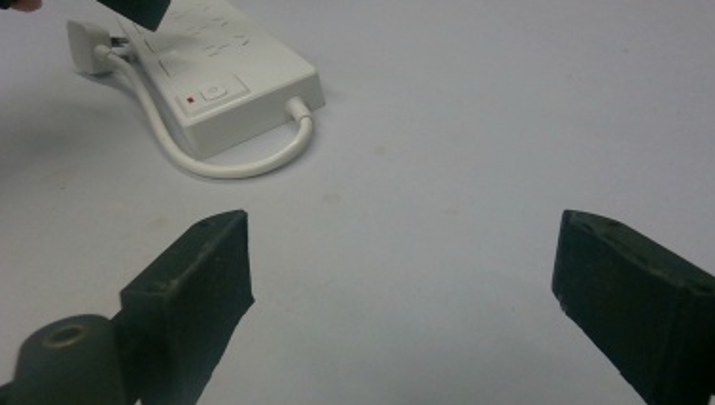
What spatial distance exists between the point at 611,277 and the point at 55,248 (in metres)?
0.234

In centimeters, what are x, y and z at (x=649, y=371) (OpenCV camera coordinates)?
(5.0, 2.9, 6.8)

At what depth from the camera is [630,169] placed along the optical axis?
0.194m

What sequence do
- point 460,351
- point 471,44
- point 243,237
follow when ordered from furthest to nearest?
point 471,44 → point 460,351 → point 243,237

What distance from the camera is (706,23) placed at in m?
0.282

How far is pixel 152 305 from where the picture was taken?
2.51 inches

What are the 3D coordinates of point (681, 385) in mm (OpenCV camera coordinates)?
(52, 29, 64)

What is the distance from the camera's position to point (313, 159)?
0.229 meters

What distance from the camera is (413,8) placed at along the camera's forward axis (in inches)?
14.13

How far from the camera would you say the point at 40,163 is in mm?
257

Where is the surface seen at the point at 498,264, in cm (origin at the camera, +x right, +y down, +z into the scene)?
(5.7, 2.5, 16.6)

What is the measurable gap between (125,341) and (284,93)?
0.657 ft

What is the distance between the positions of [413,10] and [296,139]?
202 millimetres

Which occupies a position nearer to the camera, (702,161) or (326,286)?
(326,286)

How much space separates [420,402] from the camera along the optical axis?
13.3 cm

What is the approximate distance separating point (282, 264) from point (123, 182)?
0.120 m

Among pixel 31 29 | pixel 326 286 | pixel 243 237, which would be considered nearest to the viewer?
pixel 243 237

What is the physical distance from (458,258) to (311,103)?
0.142 meters

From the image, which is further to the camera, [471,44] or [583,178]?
[471,44]

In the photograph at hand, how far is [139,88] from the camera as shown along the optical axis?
0.281 m

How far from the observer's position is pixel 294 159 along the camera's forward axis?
0.757ft

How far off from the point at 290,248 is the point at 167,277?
118mm

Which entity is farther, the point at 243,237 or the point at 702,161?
the point at 702,161
